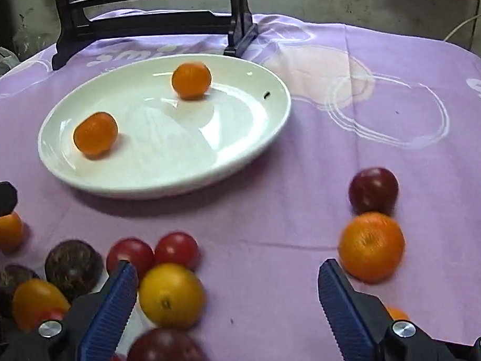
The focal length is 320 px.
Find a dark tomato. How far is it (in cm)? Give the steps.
Pixel: (179, 249)
Endpoints: (156, 245), (199, 253)
Apparent span = √((199 − 156)² + (253 − 245)²) = 44 px
Real span ≈ 2.7 cm
Distance from the camera = focal length × real span ÷ apparent span = 320 × 2.7 ÷ 44 = 19.6 cm
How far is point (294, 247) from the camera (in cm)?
21.6
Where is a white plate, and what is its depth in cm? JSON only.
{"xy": [173, 145], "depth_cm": 30.0}
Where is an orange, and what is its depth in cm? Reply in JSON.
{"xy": [371, 247], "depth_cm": 17.8}
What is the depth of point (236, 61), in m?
0.373
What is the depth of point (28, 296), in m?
0.156
